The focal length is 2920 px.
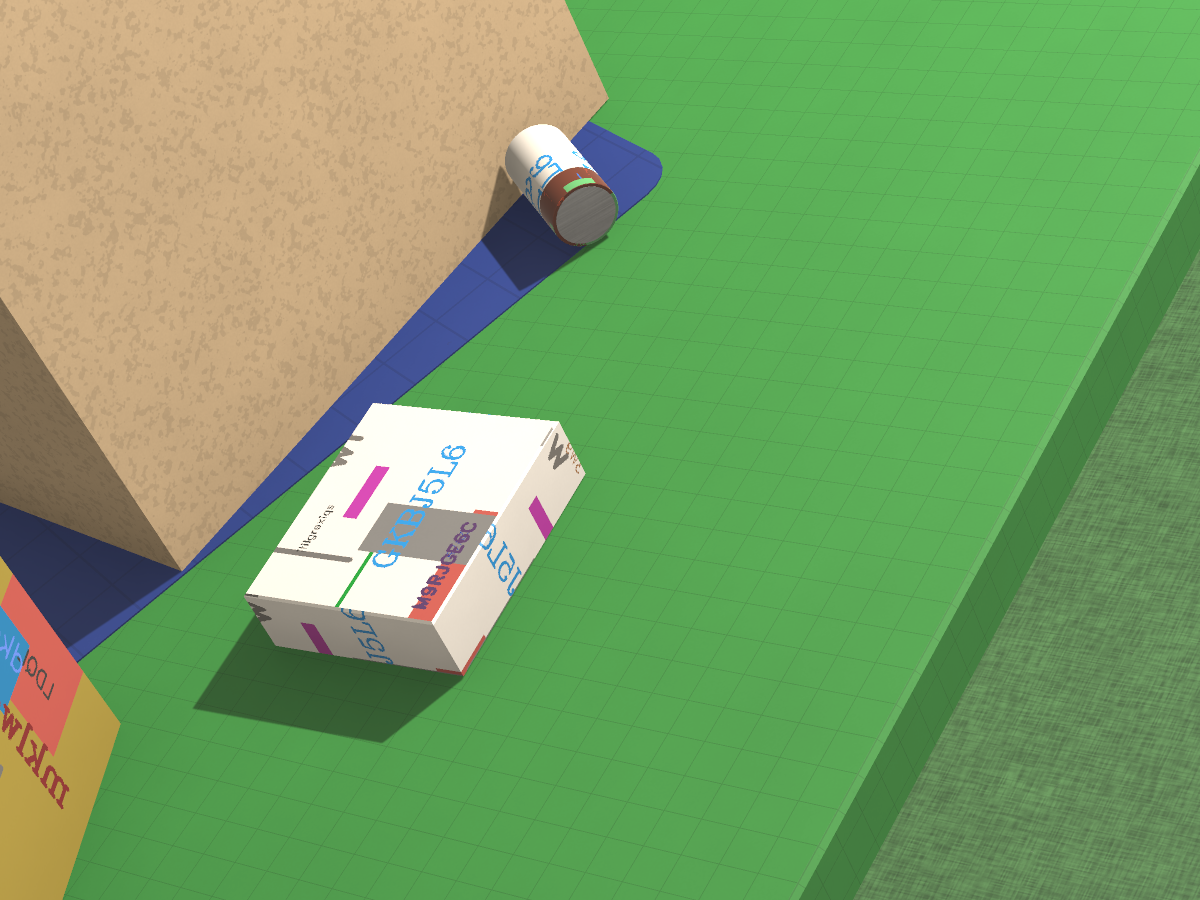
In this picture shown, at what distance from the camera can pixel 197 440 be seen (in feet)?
3.34

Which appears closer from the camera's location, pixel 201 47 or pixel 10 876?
pixel 10 876

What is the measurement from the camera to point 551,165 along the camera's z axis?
42.30 inches

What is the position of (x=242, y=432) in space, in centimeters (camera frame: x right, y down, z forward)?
(-12.7, -0.6, 103.3)

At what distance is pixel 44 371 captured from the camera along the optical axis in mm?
966

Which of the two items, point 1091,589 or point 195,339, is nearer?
point 195,339

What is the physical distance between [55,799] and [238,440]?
0.16 m

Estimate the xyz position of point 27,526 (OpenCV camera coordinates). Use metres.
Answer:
(-0.211, 0.028, 1.077)

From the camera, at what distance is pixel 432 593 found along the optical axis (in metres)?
0.93

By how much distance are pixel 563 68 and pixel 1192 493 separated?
0.89m

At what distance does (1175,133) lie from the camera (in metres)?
1.00

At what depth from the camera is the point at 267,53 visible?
1003 mm

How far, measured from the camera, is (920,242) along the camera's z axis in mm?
1011

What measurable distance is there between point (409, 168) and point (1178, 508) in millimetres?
947

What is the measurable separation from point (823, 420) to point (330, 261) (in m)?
0.20

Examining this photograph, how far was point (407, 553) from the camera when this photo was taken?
94.9 centimetres

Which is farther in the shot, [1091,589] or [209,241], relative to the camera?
[1091,589]

